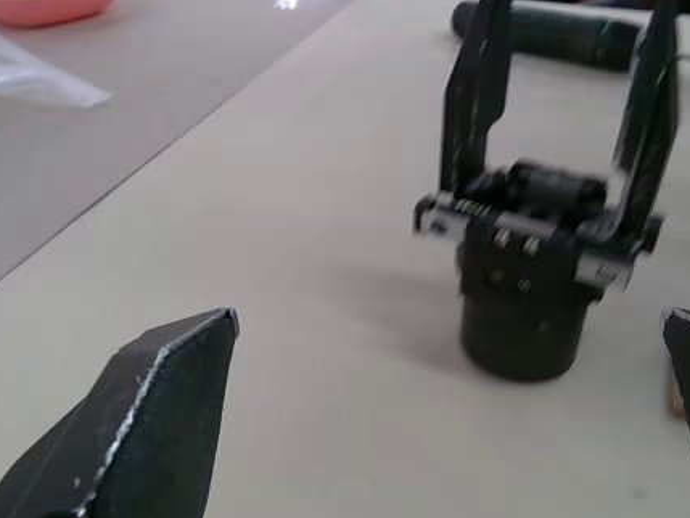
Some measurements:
Along the camera's viewing axis, the spot at pixel 42,248 is 31 centimetres out.
Of the spot at pixel 460,222 and the spot at pixel 203,100, the camera is closer to the spot at pixel 460,222.
From the look of it, the spot at pixel 513,274 is 21 centimetres from the camera.
The picture puts the spot at pixel 488,263 at a depth of 21 centimetres.
In camera coordinates, the spot at pixel 16,309 has a depth of 27 centimetres.
